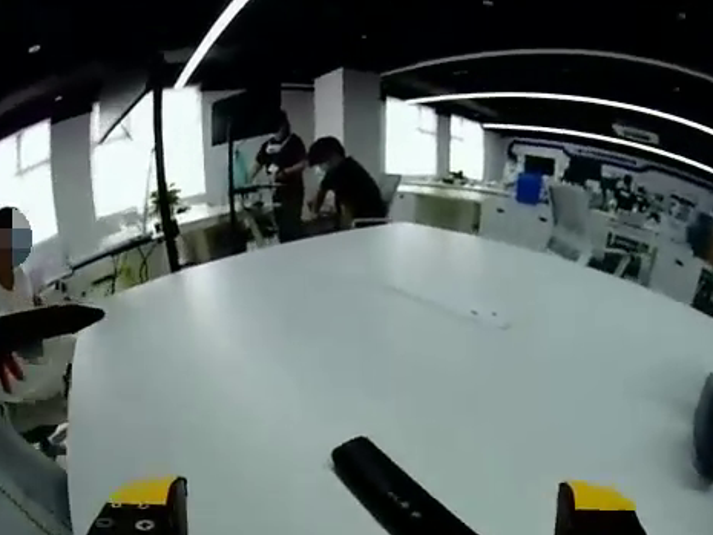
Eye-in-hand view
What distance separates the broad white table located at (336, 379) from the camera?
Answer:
roughly 0.34 meters
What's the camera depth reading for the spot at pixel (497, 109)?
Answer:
roughly 4.85 meters
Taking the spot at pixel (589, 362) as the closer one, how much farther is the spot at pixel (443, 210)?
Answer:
roughly 2.55 meters
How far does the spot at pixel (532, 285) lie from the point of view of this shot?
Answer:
roughly 0.61 meters
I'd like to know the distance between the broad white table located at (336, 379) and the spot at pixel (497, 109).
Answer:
roughly 5.94 meters
